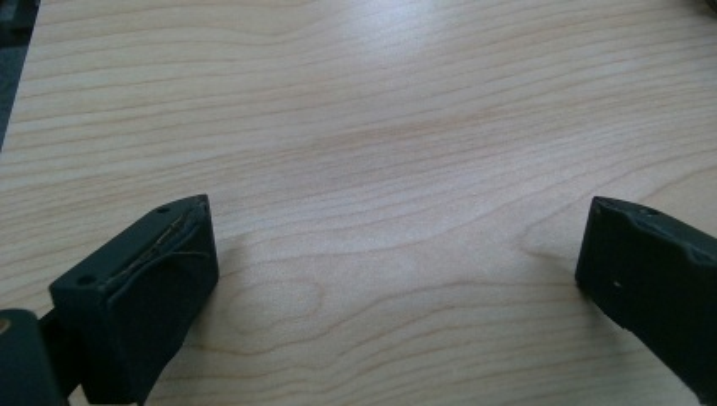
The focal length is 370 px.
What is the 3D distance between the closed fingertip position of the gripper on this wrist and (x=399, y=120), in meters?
0.03

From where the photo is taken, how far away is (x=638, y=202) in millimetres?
103

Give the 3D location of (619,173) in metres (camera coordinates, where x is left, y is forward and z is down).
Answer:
(-0.077, 0.107, -0.008)

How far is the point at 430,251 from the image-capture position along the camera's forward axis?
97 mm

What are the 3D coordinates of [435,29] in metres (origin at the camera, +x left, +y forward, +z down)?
(-0.028, 0.131, -0.062)

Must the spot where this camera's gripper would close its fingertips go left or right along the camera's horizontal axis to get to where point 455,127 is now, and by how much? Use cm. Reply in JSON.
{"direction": "right", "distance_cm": 2.0}

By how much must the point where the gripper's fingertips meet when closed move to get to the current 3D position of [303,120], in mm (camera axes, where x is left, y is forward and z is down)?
(27, 2, -32)

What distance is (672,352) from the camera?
6.3 centimetres

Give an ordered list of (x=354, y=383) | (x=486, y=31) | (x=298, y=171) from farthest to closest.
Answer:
(x=486, y=31)
(x=298, y=171)
(x=354, y=383)

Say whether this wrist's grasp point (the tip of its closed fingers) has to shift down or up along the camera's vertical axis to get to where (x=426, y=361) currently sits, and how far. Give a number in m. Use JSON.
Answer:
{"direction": "down", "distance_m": 0.031}

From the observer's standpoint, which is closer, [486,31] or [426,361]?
[426,361]

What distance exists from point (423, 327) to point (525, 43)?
0.341ft

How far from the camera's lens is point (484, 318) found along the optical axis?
0.09m

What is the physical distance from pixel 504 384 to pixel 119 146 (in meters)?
0.12

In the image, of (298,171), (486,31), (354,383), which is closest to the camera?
(354,383)

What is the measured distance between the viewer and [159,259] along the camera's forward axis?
2.48 inches

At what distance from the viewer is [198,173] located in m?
0.11

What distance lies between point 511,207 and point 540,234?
0.41 inches

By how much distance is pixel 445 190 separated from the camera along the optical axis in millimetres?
105

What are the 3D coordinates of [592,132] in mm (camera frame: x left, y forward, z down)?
(-73, 113, -21)

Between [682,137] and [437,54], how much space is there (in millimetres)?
80

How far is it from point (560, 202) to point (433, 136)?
0.133 ft

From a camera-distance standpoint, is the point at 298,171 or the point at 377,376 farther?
the point at 298,171

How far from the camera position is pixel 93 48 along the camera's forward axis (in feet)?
0.42

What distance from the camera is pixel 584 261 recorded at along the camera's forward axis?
0.09m

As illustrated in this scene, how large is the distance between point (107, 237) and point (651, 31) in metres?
0.19

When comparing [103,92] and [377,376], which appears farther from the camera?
[103,92]
